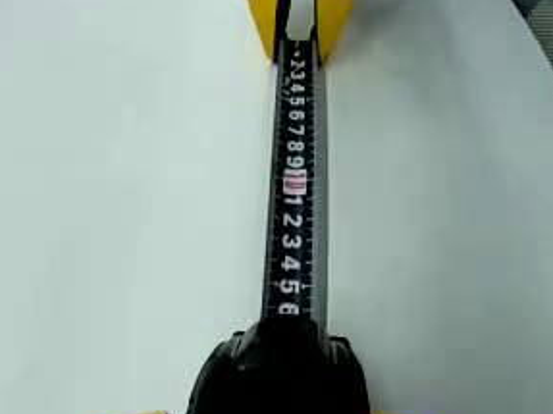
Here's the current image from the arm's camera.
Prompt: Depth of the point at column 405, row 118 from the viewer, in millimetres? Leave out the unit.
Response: 230

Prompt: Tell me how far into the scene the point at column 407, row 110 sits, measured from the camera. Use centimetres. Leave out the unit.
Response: 23.3

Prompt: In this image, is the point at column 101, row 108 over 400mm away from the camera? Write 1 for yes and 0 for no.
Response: 0

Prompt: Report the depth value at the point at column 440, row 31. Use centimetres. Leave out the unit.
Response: 27.1

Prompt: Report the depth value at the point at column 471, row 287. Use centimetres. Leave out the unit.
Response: 18.0

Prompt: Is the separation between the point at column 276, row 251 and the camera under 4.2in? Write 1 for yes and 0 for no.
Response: 0

